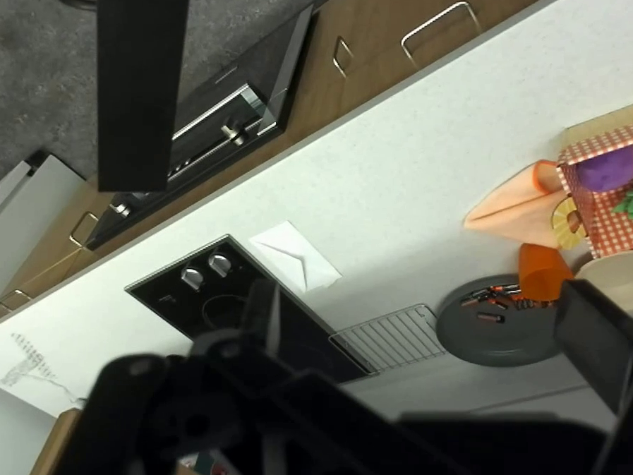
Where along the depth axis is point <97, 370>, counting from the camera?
127.9 cm
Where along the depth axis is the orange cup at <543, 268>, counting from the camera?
76.7 cm
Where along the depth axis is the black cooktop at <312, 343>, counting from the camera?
106.3 cm
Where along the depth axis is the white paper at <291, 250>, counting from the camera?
91.2 cm
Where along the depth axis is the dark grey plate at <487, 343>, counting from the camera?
97.2 cm
